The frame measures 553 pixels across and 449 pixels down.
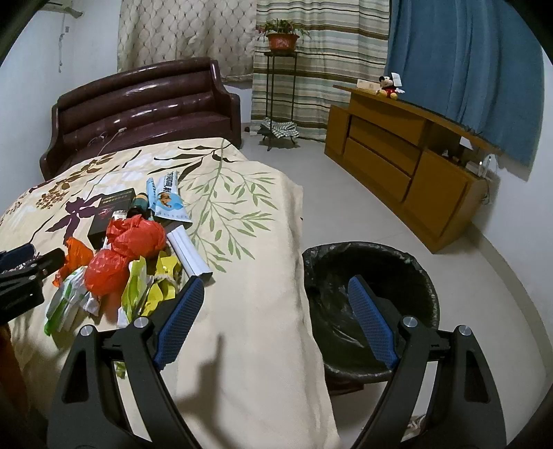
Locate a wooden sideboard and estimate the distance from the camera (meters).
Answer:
(408, 166), 1.049 meters

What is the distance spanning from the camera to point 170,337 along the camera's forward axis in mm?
64

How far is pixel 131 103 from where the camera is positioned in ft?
4.887

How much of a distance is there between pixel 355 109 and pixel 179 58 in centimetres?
188.1

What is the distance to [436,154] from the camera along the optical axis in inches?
32.86

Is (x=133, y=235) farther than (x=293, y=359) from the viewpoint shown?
Yes

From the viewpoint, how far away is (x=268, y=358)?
0.125 meters

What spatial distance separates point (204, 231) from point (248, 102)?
2442 mm

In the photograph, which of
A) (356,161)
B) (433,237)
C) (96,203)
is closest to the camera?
(96,203)

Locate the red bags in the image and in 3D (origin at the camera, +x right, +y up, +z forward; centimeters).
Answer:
[138,235], at (-11.8, -1.1, 15.5)

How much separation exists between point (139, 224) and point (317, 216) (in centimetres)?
111.9

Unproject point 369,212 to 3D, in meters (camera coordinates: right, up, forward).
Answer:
(0.590, 0.067, 1.268)

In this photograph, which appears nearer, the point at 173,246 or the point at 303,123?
the point at 173,246

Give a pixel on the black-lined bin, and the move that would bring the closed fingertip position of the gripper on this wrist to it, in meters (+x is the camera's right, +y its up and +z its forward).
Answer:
(329,322), offset (0.088, -0.131, 0.194)

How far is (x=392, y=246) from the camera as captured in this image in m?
1.044

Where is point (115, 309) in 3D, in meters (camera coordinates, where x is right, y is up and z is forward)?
(-0.142, -0.076, 0.136)

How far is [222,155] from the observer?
0.417m

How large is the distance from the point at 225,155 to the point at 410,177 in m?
1.108

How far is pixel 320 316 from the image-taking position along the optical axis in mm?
323

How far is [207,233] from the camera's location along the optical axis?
0.702 ft

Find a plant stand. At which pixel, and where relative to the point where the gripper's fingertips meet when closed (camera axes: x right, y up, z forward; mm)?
[281, 54], offset (45, 1556, 1350)
